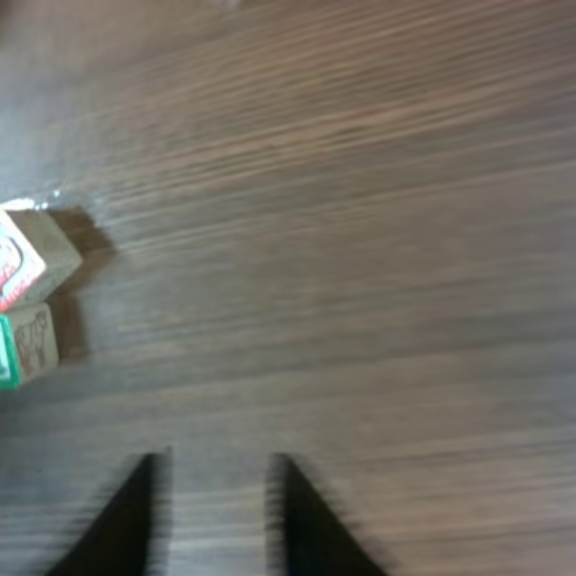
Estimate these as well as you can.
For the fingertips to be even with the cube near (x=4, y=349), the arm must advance 101 mm.
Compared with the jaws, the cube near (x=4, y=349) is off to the left.
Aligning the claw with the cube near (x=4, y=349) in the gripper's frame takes 84 mm left and 35 mm down.
